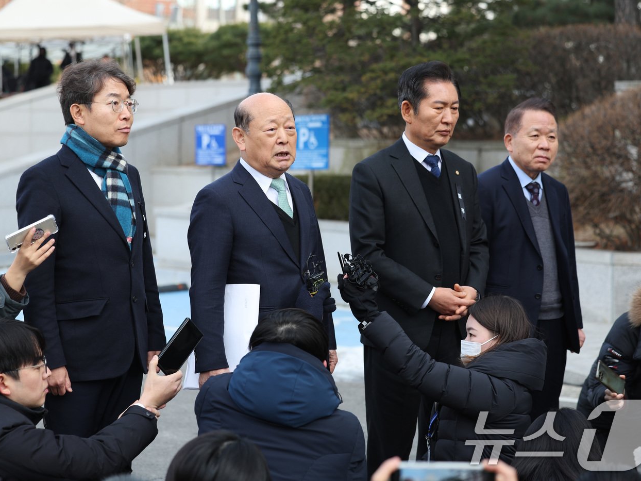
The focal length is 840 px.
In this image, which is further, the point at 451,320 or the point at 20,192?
the point at 451,320

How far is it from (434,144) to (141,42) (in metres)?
23.6

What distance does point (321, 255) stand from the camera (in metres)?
4.02

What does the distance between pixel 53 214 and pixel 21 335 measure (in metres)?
0.62

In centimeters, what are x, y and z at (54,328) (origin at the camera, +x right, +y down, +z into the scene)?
(-110, 36, 345)

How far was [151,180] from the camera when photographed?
1756 cm

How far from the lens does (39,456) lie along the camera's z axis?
9.48 ft

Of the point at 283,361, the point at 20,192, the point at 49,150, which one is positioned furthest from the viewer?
the point at 49,150

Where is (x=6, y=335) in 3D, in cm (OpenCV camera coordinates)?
(-114, 34, 303)

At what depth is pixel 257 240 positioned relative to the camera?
3776mm

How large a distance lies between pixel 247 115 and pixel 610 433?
2382 mm

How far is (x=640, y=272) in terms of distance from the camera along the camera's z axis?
906 centimetres

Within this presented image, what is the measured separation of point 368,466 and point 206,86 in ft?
60.6

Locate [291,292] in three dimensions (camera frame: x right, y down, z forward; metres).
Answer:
(-0.13, 0.24, 3.81)

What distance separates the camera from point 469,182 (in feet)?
14.7

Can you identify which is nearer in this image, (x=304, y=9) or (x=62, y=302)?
(x=62, y=302)

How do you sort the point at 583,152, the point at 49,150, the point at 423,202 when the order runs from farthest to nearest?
1. the point at 49,150
2. the point at 583,152
3. the point at 423,202

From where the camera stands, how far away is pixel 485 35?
14900mm

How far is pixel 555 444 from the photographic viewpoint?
306cm

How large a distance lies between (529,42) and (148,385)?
41.4 ft

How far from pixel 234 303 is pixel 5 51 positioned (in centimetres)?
2405

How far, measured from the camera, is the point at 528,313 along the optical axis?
15.4ft
